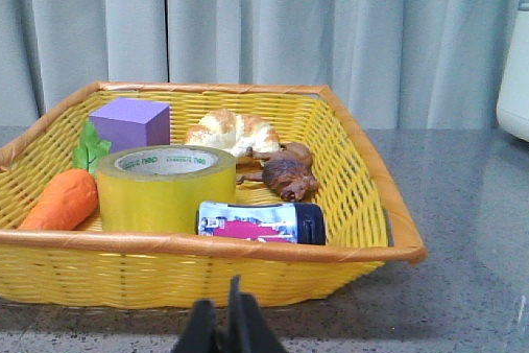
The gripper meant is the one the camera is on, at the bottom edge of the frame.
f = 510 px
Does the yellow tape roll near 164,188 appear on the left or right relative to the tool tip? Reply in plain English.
Looks like left.
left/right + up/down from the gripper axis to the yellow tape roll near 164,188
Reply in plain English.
It's 41 millimetres to the left and 50 millimetres down in the gripper's frame.
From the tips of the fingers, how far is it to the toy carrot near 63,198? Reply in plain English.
Looks like 296 millimetres.
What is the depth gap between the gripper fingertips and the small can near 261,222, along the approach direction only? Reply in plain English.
The small can near 261,222: 188 millimetres.
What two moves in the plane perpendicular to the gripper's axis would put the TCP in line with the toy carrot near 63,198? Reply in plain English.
To center the toy carrot near 63,198 on the tool axis, the gripper moves 120 millimetres to the left and 66 millimetres down.
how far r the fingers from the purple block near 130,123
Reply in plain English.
The purple block near 130,123 is 389 millimetres away.
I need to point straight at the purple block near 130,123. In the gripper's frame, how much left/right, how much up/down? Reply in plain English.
Aligning the claw with the purple block near 130,123 in the end effector's frame takes 86 millimetres to the left and 34 millimetres down.
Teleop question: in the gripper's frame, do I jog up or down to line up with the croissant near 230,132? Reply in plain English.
For pointing at the croissant near 230,132, the required vertical shift in the gripper's frame is down.
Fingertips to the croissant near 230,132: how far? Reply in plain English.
Distance is 406 millimetres.
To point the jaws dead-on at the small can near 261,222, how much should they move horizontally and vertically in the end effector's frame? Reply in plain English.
The in-plane displacement from the gripper axis to the small can near 261,222 amounts to 23 millimetres to the right and 53 millimetres down.
